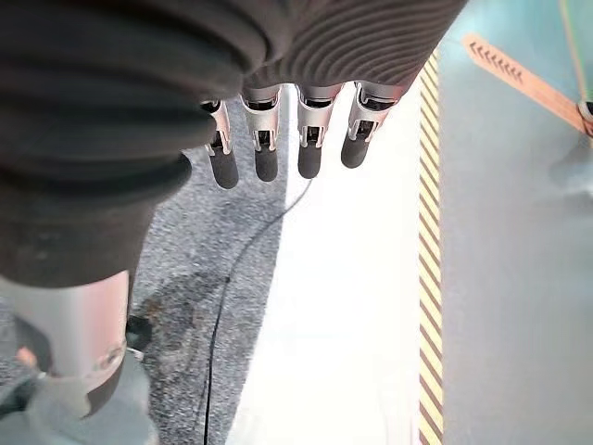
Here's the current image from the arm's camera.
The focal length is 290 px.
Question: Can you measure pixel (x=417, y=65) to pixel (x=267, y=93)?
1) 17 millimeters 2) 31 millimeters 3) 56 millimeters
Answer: 3) 56 millimeters

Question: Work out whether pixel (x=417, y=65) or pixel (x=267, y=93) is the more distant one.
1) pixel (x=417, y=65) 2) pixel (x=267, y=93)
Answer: 2) pixel (x=267, y=93)

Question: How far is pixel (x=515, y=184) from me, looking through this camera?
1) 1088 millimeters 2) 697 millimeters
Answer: 1) 1088 millimeters

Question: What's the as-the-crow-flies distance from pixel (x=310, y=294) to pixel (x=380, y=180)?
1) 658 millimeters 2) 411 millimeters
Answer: 2) 411 millimeters

